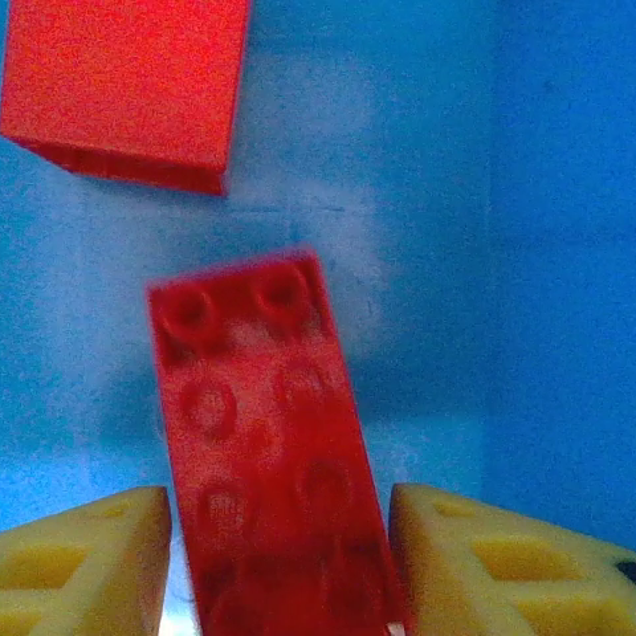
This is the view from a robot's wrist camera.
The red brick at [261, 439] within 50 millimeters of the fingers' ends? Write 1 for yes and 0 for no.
1
